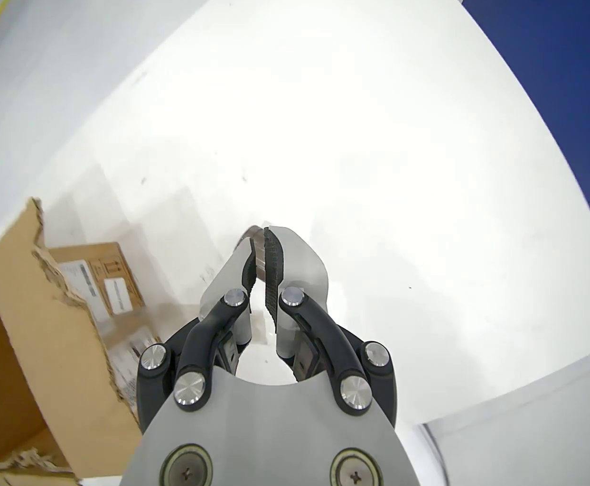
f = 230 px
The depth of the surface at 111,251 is 0.308 m.
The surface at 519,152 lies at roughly 0.229 m from the camera.
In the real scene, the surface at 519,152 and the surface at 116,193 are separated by 0.515 m, point to point.
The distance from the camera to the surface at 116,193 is 0.321 m.
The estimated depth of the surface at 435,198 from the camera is 0.247 m.
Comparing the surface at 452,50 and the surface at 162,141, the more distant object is the surface at 162,141.
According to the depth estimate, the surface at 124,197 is 0.320 m from the camera.
